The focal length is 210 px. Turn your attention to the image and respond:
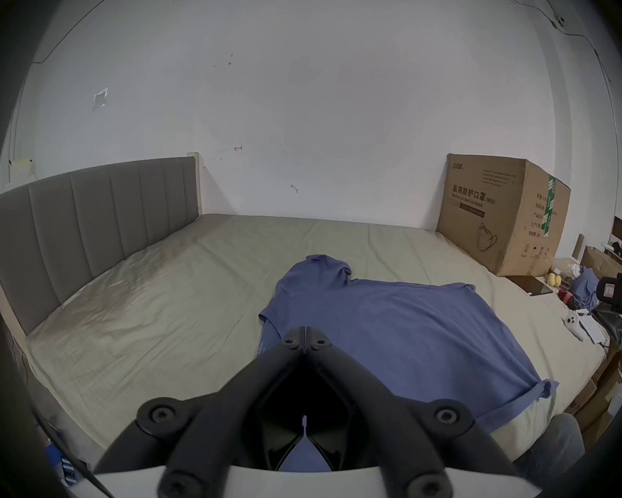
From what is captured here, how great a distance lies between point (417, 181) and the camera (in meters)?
1.099

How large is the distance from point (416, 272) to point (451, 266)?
8.15 inches

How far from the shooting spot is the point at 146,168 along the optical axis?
0.629 meters

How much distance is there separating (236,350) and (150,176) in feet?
2.592

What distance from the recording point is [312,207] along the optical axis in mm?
1180

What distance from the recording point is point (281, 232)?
0.934 meters

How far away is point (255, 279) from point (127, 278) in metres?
0.417

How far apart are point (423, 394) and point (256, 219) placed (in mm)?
1056

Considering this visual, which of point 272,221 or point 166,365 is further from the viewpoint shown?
point 272,221

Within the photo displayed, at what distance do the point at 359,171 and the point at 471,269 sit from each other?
76.2 centimetres

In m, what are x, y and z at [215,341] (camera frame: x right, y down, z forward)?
(-0.181, 0.180, 0.349)

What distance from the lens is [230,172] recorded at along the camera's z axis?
3.610ft

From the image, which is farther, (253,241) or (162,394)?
(253,241)

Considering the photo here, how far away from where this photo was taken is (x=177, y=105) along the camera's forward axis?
2.979 ft

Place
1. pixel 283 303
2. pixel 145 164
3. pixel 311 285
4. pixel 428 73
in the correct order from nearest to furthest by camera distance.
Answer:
pixel 283 303 → pixel 311 285 → pixel 145 164 → pixel 428 73

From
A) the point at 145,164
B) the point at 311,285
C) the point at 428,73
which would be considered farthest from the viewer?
the point at 428,73

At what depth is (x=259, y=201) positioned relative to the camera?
1.168 meters

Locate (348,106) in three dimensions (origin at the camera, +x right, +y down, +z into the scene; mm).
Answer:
(209, -764, 942)

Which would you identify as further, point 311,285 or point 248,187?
point 248,187

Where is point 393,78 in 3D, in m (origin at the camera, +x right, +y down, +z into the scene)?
(0.475, -0.953, 0.850)

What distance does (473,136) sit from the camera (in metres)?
0.944

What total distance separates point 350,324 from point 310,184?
87.9 cm

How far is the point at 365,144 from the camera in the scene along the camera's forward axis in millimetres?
1026
